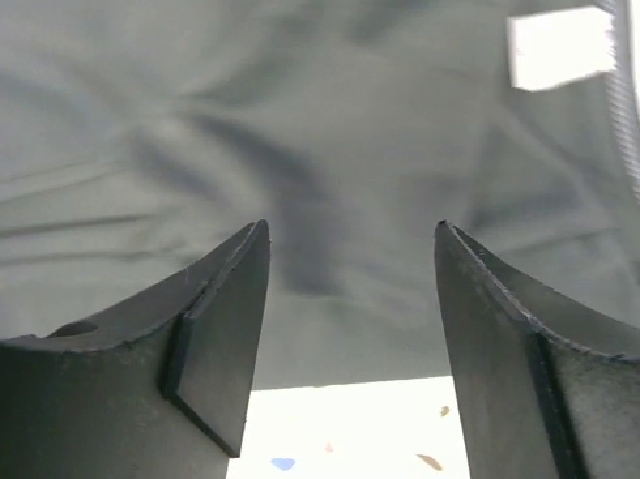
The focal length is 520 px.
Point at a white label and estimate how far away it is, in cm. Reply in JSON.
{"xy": [563, 47], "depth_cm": 18.2}
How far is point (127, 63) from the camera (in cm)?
21.8
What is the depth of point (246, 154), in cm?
22.0
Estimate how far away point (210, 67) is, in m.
0.211
